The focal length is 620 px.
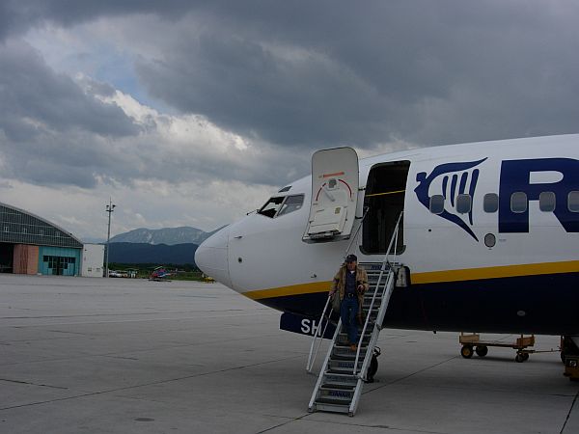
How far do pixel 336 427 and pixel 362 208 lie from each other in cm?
529

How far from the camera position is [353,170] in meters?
13.5

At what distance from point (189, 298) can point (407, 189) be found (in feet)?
140

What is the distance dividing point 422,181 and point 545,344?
1637 centimetres

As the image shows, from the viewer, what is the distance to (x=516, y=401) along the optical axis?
12.5m

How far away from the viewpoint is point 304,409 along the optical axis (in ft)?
36.5

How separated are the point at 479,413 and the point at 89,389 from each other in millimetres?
7523

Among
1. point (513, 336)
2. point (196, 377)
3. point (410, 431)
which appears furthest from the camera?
point (513, 336)

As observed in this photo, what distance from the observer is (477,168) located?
12836 millimetres

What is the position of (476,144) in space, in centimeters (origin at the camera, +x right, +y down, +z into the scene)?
(413, -161, 1370)

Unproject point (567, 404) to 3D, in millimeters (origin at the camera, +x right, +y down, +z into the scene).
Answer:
(5558, 3747, 12383)

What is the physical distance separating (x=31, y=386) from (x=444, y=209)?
29.9 feet

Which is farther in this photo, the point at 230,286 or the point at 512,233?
the point at 230,286

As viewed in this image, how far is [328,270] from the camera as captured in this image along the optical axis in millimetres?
13766

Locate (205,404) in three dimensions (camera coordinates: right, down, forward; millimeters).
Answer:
(-1543, 3430, 11336)

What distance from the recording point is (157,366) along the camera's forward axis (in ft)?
52.7

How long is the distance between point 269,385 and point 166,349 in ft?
22.5

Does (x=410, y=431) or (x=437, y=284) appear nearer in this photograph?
(x=410, y=431)

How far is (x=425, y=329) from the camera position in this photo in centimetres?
1373

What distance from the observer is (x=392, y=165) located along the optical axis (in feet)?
46.4

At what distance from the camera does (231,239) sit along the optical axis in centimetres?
1535

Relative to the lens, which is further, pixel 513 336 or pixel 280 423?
pixel 513 336

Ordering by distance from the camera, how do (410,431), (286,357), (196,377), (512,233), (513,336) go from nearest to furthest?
(410,431) < (512,233) < (196,377) < (286,357) < (513,336)
